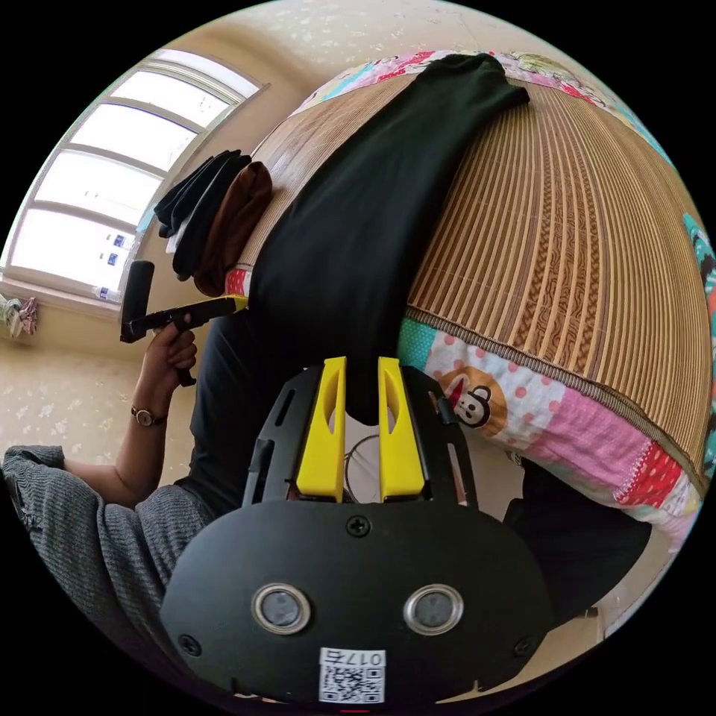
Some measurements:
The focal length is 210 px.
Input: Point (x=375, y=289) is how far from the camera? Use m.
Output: 0.174 m
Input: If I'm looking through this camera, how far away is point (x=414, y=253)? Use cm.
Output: 16.3 cm
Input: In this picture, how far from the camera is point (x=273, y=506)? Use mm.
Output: 48 mm
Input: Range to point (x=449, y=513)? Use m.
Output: 0.046 m
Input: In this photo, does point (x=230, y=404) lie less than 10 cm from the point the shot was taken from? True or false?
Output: False
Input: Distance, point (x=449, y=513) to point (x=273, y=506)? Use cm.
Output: 4.8 cm
